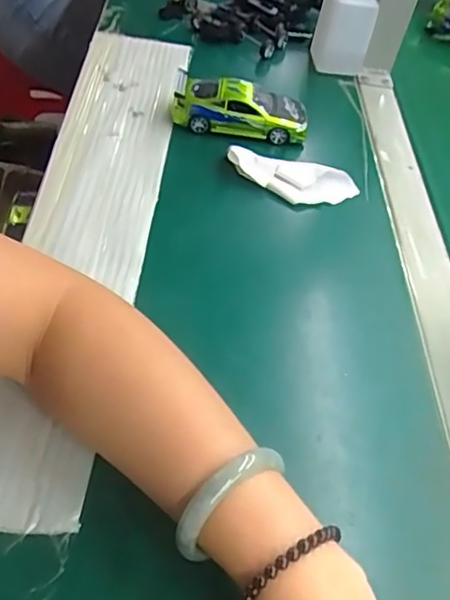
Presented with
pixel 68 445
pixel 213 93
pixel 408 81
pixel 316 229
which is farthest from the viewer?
pixel 408 81

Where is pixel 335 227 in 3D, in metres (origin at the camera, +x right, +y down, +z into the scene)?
(0.096, -0.063, 0.501)

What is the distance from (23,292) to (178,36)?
49.6cm

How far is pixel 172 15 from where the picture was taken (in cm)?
70.6

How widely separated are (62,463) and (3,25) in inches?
41.87

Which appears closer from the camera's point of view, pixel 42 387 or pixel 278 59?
pixel 42 387

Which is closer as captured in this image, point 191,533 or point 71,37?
point 191,533

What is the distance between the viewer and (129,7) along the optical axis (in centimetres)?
71.0

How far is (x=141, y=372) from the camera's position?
29.5 cm

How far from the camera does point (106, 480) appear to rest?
1.047 ft

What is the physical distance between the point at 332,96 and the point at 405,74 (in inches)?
11.17

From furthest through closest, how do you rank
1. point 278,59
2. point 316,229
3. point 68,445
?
point 278,59 > point 316,229 > point 68,445

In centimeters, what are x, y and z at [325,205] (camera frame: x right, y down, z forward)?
(8.7, -8.2, 50.4)

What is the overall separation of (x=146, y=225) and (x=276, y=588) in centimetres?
29.4

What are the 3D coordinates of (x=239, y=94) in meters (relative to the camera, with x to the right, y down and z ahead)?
(0.014, -0.191, 0.535)

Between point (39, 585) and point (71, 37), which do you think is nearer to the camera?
point (39, 585)

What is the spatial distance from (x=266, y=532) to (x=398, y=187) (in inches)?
15.39

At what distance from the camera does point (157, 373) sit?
29.8 centimetres

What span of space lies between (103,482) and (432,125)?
675 millimetres

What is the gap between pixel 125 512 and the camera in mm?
315

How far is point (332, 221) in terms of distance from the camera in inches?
19.85

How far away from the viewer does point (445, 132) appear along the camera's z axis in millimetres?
755

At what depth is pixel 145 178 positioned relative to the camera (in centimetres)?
48.9
